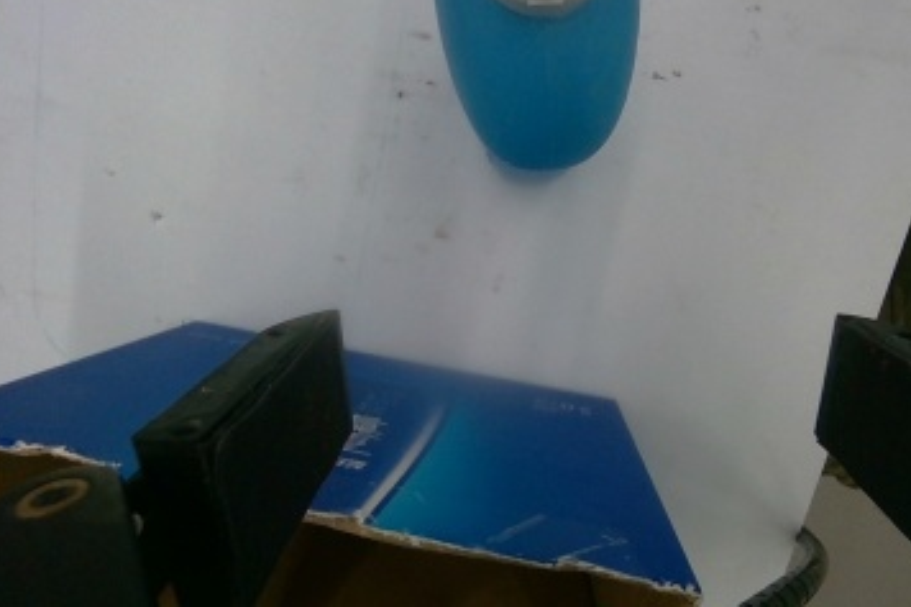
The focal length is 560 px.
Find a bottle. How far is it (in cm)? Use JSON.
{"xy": [536, 70], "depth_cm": 13.4}
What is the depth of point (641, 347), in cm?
32.8
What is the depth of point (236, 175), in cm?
30.3
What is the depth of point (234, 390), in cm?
7.0
